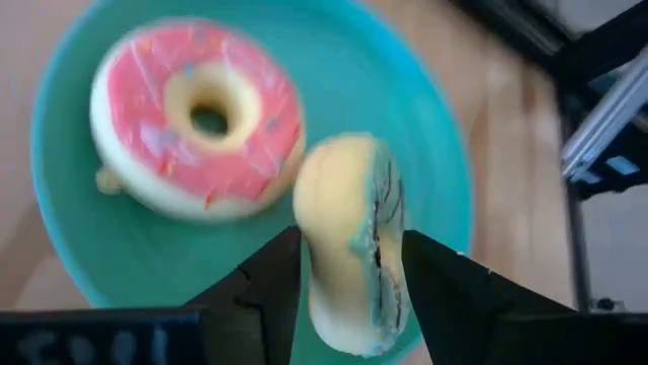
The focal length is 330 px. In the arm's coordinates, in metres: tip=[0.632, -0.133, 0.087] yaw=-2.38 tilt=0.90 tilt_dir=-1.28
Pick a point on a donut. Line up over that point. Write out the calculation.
Donut: pixel (183, 67)
Where the gripper would land: (357, 243)
Gap right in the image ≈ -0.062 m
Gap up in the image ≈ 0.066 m
Image right, in the arm's axes = (cos(yaw), sin(yaw)) = (cos(-2.38), sin(-2.38)) = (-0.724, -0.690)
Image up, in the arm's axes = (-sin(yaw), cos(yaw)) = (0.690, -0.724)
Move = gap right × image right + gap up × image up = -0.062 × (-0.724, -0.690) + 0.066 × (0.690, -0.724) = (0.090, -0.005) m
New position = tip + move = (0.632, -0.133) + (0.090, -0.005) = (0.722, -0.138) m
Distance to move = √(0.090² + (-0.005)²) = 0.090 m
Lined up before the move (within 0.02 m)? 0.090 ≥ 0.02, so no
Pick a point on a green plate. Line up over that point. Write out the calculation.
Green plate: pixel (143, 259)
Where the gripper would land: (357, 243)
Gap right in the image ≈ -0.061 m
Gap up in the image ≈ -0.004 m
Image right, in the arm's axes = (cos(yaw), sin(yaw)) = (cos(-2.38), sin(-2.38)) = (-0.724, -0.690)
Image up, in the arm's axes = (-sin(yaw), cos(yaw)) = (0.690, -0.724)
Move = gap right × image right + gap up × image up = -0.061 × (-0.724, -0.690) + (-0.004) × (0.690, -0.724) = (0.041, 0.045) m
New position = tip + move = (0.632, -0.133) + (0.041, 0.045) = (0.673, -0.088) m
Distance to move = √(0.041² + 0.045²) = 0.061 m
Lined up before the move (within 0.02 m)? 0.061 ≥ 0.02, so no
